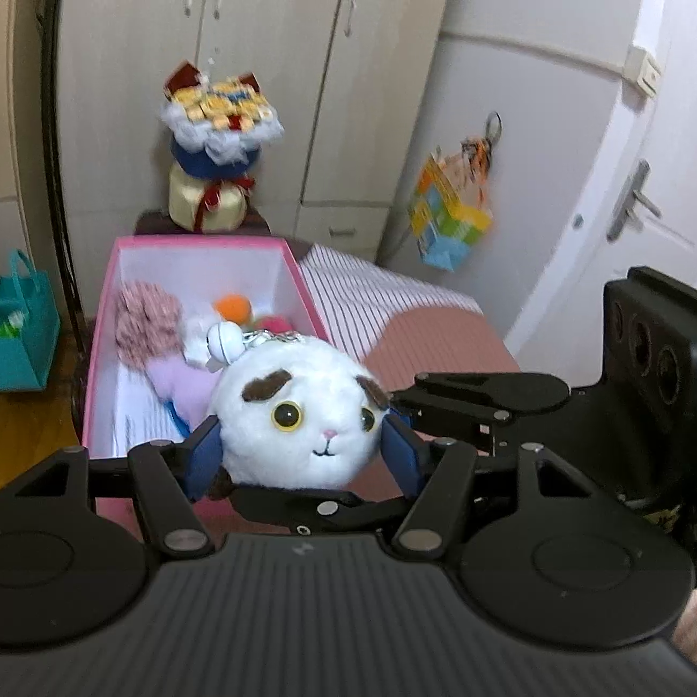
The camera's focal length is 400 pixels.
**Can you tell whether the white plush cat located at (300, 412) is broader than 3 cm? Return JSON.**
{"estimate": true}

**From the camera's point of view, is the pink box located at (195, 267) or the teal bag located at (14, 359) farther away? Return JSON.**
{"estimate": "teal bag"}

**Now find how far the pink box located at (195, 267) is from the teal bag located at (14, 359). Report lengths in centimeters. Return JSON.**
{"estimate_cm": 67.4}

**Estimate how far from the lens the white plush cat located at (300, 412) is. Report lengths in centimeters. Return JSON.**
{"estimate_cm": 13.5}

